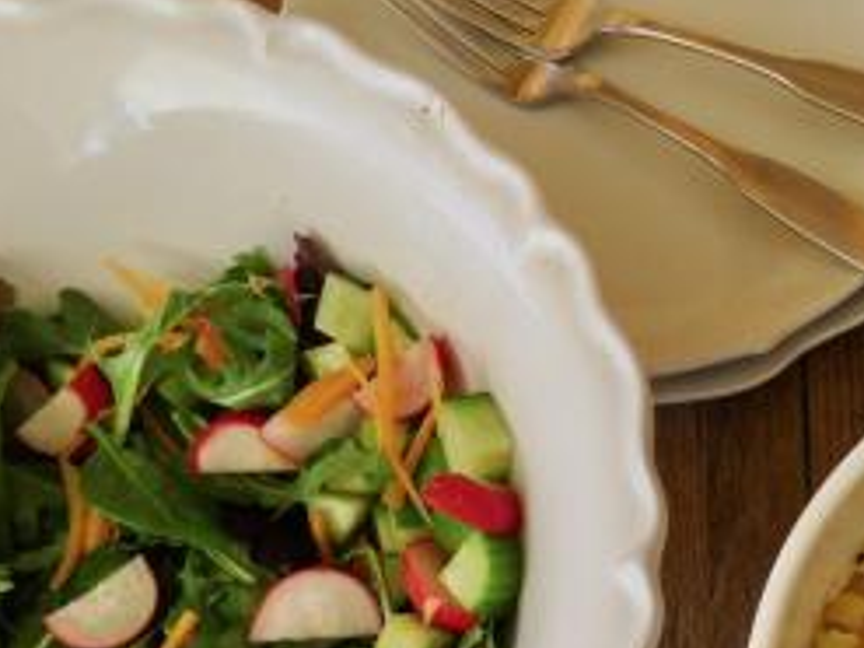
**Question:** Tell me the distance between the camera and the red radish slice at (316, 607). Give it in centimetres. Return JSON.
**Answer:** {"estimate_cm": 74.6}

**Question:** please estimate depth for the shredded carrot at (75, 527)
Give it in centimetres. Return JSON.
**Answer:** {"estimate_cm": 76.6}

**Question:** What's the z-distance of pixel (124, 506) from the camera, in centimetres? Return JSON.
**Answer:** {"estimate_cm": 75.1}

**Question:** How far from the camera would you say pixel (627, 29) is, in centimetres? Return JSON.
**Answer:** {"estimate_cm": 84.7}

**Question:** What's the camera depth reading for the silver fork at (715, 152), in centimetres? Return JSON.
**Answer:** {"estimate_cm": 82.8}

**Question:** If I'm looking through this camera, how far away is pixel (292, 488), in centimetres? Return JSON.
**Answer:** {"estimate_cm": 76.6}

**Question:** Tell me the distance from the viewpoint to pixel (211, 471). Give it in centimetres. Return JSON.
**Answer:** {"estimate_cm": 76.3}

